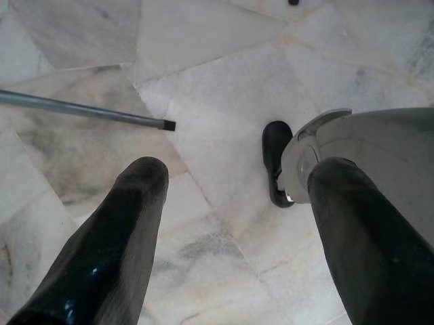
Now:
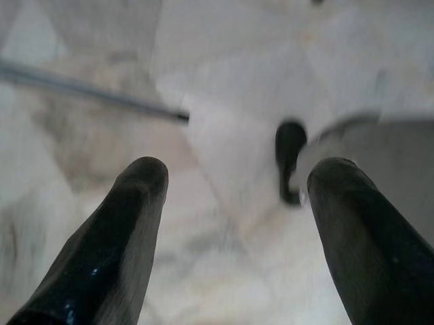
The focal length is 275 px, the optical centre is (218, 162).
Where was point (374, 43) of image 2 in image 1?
[352, 40]
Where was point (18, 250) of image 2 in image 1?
[13, 268]
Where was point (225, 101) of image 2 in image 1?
[210, 107]
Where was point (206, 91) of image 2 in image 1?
[190, 98]
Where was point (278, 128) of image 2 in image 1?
[264, 130]
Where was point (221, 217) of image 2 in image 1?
[214, 222]
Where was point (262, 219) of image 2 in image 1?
[254, 221]
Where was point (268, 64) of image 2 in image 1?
[249, 67]
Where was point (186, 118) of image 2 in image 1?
[173, 125]
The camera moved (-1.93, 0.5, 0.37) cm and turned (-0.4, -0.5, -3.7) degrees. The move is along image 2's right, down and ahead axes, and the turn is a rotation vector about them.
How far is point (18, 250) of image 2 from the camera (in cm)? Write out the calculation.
In image 1: (13, 268)
Lens distortion: small
Corrected for the turn = (13, 268) rotated by (0.4, 0.5, 3.7) degrees = (11, 252)
Shift in x = 11 - 18 = -7 px, too small to triangulate
Depth by eye ~ 65.8 cm
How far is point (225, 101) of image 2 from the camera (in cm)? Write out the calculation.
In image 1: (210, 107)
Lens distortion: small
Corrected for the turn = (210, 107) rotated by (0.4, 0.5, 3.7) degrees = (216, 105)
Shift in x = 216 - 225 = -9 px, too small to triangulate
Depth by eye ~ 58.8 cm
